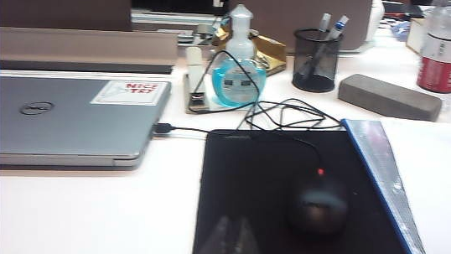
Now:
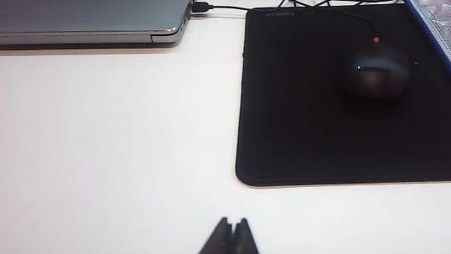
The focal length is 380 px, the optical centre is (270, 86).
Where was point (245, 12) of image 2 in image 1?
[205, 134]
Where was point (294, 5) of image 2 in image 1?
[251, 128]
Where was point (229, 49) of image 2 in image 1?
[187, 173]
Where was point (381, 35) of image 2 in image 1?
[325, 165]
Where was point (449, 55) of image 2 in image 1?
[382, 188]
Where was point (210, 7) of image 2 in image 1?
[172, 128]
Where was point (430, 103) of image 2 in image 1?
[366, 237]
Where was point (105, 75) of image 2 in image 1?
[63, 199]
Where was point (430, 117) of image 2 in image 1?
[365, 252]
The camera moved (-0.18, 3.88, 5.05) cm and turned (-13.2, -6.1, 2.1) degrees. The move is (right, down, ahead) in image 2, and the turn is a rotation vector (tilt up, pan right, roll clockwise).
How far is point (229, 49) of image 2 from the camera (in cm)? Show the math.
Same point in image 1: (187, 173)
Lens distortion: small
Corrected for the turn = (187, 173) rotated by (13.2, 6.1, -2.1) degrees = (232, 85)
Shift in y = 85 - 49 = 36 px
Pixels from centre = 85 - 86 = -1 px
Depth = (focal length × move down - pixels from centre × move ahead) / shift = (380 × 3.88 - (-1) × 5.05) / 36 = (1474.4 - (-5.05)) / 36 = 1479.45 / 36 = 41.1 cm
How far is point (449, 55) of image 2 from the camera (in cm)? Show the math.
Same point in image 1: (382, 188)
Lens distortion: small
Corrected for the turn = (382, 188) rotated by (13.2, 6.1, -2.1) degrees = (425, 95)
Shift in y = 95 - 55 = 40 px
Pixels from centre = 95 - 86 = 9 px
Depth = (focal length × move down - pixels from centre × move ahead) / shift = (380 × 3.88 - 9 × 5.05) / 40 = (1474.4 - 45.45) / 40 = 1428.95 / 40 = 35.7 cm
